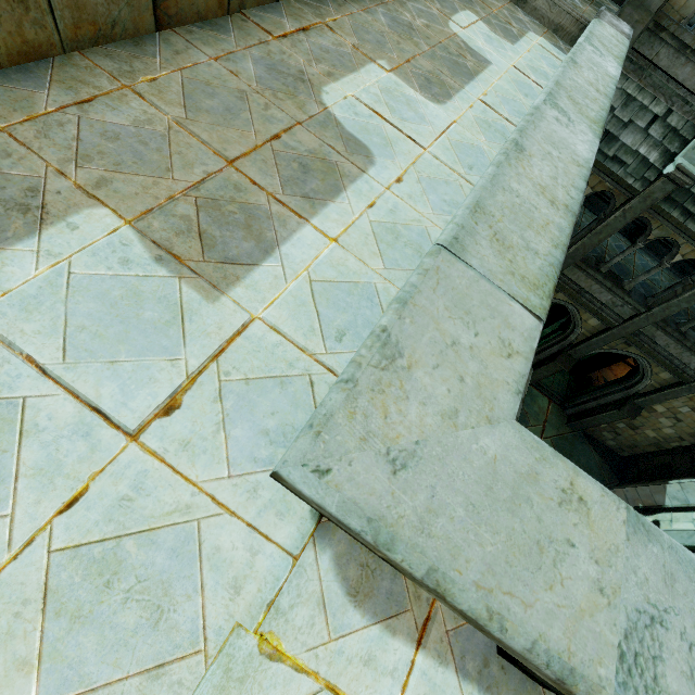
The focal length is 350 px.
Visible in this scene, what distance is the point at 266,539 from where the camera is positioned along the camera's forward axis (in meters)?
1.66

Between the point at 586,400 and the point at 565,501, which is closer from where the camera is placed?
the point at 565,501

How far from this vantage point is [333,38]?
161 inches

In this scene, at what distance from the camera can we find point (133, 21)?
2834mm

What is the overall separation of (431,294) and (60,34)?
3242 mm

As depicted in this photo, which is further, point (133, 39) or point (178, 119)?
point (133, 39)

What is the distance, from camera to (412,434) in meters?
1.48

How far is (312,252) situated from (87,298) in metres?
1.39

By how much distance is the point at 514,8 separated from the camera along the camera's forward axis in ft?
23.6

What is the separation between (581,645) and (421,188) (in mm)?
3333

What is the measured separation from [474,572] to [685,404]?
16.4 metres

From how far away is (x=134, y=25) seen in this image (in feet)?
9.39

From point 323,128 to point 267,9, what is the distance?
1.91m

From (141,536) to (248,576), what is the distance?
0.50 m

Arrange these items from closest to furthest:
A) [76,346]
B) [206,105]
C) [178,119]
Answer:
[76,346], [178,119], [206,105]

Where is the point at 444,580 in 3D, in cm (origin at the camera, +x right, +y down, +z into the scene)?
(36, 85, 127)

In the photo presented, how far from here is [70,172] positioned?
217cm

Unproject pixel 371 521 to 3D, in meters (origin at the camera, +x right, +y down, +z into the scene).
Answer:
(0.09, 0.64, 1.28)

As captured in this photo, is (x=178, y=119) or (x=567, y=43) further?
(x=567, y=43)

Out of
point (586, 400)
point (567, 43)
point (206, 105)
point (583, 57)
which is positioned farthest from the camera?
point (586, 400)

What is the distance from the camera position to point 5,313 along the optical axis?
170 cm

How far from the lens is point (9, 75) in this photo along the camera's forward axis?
7.68 feet

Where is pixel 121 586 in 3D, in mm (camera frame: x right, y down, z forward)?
(-925, 978, 1420)
